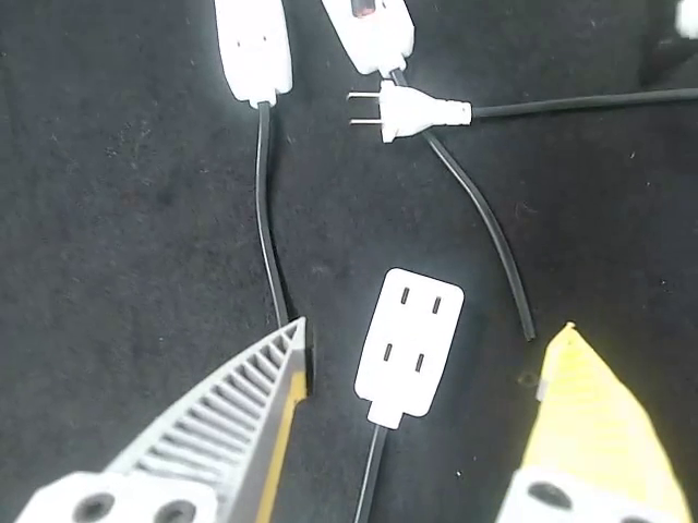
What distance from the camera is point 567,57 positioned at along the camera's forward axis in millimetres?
219

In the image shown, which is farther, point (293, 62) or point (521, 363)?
point (293, 62)

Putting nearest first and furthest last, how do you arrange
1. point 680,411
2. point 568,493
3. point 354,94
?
point 568,493 → point 680,411 → point 354,94

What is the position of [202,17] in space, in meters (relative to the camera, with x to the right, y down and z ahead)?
(-0.065, -0.114, 0.240)

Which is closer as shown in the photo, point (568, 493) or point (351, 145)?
point (568, 493)

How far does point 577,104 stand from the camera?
213 mm

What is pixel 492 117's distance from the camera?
215 mm

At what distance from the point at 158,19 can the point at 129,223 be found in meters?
0.104

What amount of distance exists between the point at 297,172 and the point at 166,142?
0.062 meters

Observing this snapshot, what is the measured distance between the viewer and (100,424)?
0.198 metres

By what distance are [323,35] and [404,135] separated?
6.4cm

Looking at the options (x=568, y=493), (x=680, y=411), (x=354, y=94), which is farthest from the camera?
(x=354, y=94)

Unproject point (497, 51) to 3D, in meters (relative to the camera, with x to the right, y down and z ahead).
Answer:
(0.072, -0.091, 0.222)

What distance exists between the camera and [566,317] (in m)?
0.192

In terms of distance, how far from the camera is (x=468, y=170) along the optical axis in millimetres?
210

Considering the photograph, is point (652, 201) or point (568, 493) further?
point (652, 201)

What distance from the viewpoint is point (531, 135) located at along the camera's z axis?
0.693ft

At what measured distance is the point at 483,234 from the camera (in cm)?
20.2

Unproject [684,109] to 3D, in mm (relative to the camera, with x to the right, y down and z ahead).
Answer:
(146, -61, 208)

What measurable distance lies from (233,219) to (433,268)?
87 mm

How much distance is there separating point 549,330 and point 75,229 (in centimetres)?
20.2

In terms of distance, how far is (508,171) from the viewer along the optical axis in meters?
0.208

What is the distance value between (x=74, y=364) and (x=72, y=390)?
0.010m
